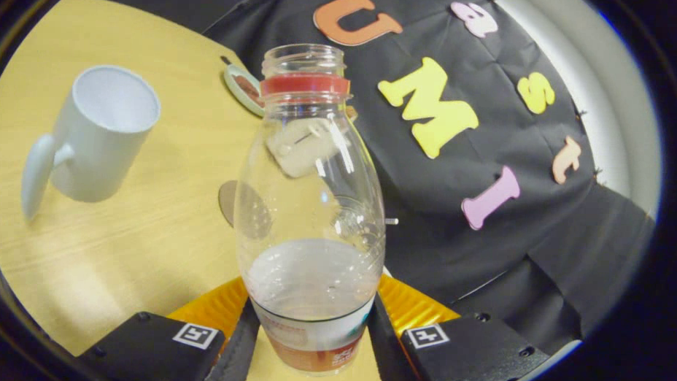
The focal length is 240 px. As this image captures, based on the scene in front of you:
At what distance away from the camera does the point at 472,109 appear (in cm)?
76.0

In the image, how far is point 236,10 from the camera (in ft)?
2.41

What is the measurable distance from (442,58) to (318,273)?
3.271 feet

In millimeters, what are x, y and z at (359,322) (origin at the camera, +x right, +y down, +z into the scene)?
(12, 73, 100)

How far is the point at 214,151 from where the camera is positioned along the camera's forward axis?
356 mm

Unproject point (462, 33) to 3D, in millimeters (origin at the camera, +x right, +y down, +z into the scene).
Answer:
(570, -756, 706)

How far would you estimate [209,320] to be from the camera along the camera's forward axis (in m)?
0.08

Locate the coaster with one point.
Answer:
(242,87)

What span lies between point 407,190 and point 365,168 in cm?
76.1

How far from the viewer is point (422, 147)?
2.602 feet

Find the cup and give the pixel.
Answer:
(94,133)

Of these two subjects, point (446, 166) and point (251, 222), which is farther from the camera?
point (446, 166)

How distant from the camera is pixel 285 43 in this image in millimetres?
758

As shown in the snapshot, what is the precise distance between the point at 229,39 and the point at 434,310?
1192mm

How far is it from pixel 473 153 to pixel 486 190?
0.17 metres

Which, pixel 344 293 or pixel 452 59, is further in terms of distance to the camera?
pixel 452 59

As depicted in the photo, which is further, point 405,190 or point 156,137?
point 405,190

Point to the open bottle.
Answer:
[309,202]

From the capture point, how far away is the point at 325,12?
0.73 meters

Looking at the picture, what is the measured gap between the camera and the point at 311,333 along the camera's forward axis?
0.09 m
